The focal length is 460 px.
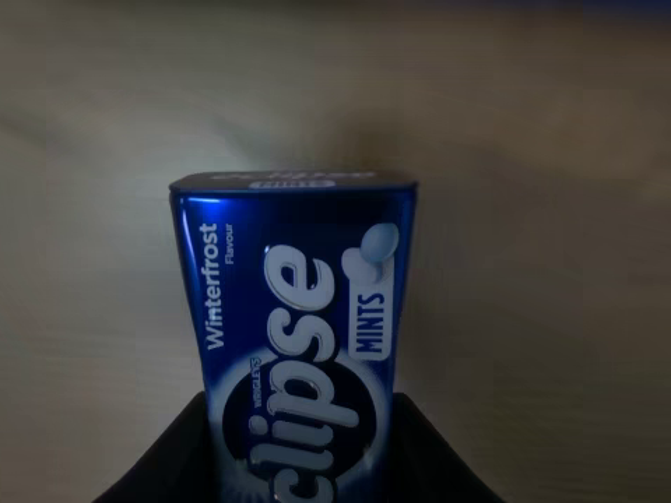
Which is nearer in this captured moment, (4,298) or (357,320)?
(357,320)

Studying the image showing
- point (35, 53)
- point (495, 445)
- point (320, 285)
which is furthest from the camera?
point (495, 445)

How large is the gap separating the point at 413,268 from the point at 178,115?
0.378 ft

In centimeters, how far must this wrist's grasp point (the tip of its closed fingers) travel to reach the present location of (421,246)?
10.7

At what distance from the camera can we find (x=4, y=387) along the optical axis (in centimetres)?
19.2

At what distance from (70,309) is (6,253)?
0.117 ft

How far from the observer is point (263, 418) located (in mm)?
72

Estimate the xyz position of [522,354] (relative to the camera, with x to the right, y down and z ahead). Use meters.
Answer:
(0.079, 0.044, 0.199)

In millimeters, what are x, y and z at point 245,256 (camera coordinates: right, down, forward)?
(-14, 1, 68)

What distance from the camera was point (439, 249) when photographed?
0.632 ft

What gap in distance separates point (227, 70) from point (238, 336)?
14.3 centimetres

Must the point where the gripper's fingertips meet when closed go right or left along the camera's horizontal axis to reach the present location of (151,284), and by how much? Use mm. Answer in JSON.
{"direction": "left", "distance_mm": 73}

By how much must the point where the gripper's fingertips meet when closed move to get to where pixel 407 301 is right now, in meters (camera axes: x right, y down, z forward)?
(0.035, -0.011, 0.096)

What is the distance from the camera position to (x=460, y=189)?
190mm

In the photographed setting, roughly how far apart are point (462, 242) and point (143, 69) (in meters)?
0.148

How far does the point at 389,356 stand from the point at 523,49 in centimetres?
16.3

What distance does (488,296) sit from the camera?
196mm

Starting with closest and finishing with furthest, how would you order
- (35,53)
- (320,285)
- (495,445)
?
(320,285), (35,53), (495,445)

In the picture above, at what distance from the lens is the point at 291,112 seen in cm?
18.4

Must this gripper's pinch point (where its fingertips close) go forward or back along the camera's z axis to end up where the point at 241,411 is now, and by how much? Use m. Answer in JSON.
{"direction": "back", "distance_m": 0.027}

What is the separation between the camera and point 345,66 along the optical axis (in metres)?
0.184

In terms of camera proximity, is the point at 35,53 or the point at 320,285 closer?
the point at 320,285

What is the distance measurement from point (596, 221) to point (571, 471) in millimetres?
110

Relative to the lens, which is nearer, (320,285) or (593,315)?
(320,285)

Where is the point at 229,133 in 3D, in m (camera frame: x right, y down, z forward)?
(-0.043, -0.048, 0.184)

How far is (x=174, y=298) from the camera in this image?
19.1cm

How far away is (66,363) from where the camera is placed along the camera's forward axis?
0.192 m
